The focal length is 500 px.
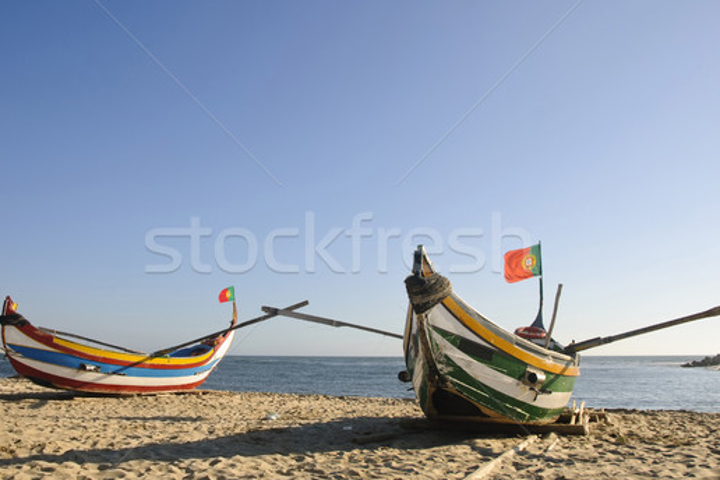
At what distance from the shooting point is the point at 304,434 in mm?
7982

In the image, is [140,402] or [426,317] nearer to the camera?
[426,317]

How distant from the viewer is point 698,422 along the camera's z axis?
36.5 feet

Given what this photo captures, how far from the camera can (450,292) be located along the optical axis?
6.98 metres

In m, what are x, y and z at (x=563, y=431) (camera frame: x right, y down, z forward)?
(3.21, 3.05, 8.00)

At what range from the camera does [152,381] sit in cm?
1411

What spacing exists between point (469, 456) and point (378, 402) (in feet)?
34.7

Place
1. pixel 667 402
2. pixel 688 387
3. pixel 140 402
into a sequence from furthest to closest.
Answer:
pixel 688 387, pixel 667 402, pixel 140 402

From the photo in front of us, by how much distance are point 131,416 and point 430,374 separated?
6460mm

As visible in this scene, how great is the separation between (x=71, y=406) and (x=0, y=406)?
1.40 meters

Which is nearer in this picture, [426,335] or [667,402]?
[426,335]

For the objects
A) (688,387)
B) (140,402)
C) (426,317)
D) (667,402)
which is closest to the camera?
(426,317)

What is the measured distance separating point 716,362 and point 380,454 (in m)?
60.6

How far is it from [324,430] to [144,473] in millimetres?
4083

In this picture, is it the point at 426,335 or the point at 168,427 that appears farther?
the point at 168,427

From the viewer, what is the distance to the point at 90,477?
15.2ft

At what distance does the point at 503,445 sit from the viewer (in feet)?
23.0

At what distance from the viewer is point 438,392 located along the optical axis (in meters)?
7.80

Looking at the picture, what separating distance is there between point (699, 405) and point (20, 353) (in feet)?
76.7

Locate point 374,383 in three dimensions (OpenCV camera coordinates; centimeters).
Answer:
(97, 978, 3379)

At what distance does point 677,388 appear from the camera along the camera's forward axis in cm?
2890

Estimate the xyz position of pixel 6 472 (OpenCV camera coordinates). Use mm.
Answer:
(-3407, 2246, 4619)

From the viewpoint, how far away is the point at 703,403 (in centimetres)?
2044
